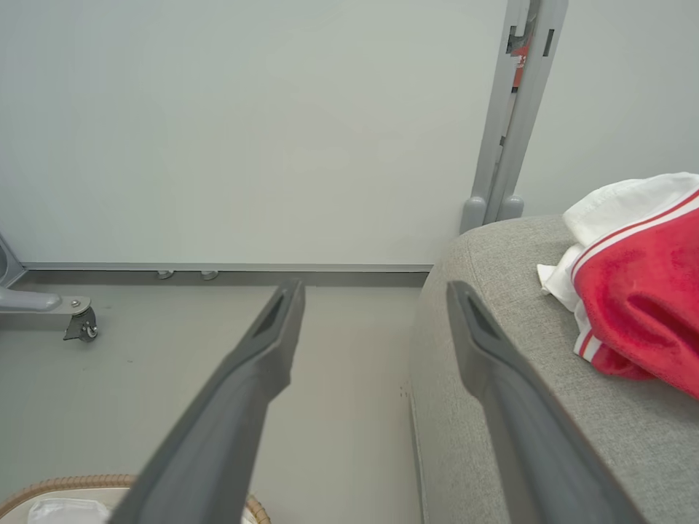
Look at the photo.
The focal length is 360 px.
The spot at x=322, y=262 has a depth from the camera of 751mm.
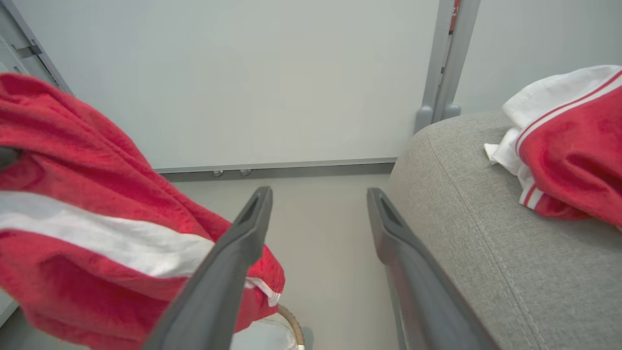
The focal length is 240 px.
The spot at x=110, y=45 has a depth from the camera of 567mm.
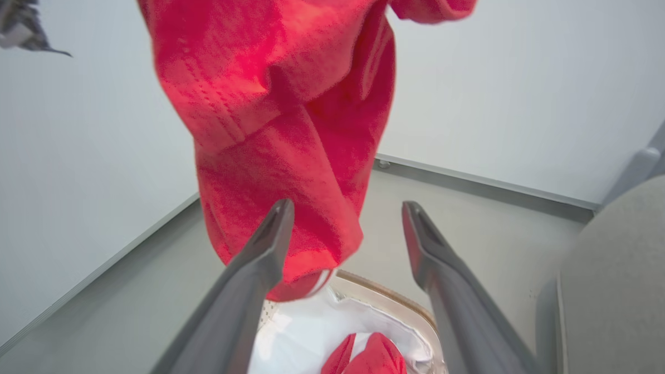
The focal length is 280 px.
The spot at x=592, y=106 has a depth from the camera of 481mm.
